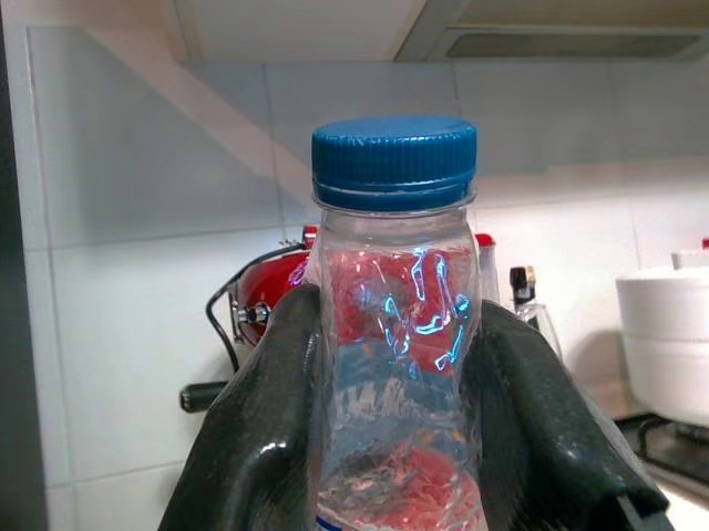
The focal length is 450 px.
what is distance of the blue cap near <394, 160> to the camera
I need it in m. 0.067 m from the camera.
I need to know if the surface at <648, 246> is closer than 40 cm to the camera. no
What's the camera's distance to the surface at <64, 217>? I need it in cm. 51.6 cm, roughly.
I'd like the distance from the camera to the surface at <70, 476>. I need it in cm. Approximately 50.4 cm.
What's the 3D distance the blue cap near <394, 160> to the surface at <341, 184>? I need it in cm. 1.0 cm
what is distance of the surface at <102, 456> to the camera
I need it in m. It's roughly 0.514 m from the lens.
